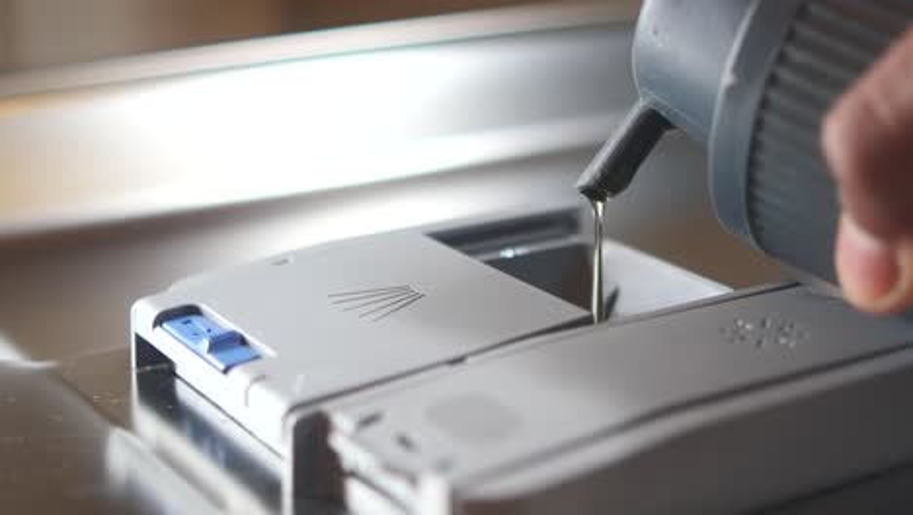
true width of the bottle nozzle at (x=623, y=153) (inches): 0.3
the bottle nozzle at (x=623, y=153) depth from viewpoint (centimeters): 50.5
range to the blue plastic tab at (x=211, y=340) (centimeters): 49.5
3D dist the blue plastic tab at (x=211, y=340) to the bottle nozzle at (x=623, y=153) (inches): 3.1
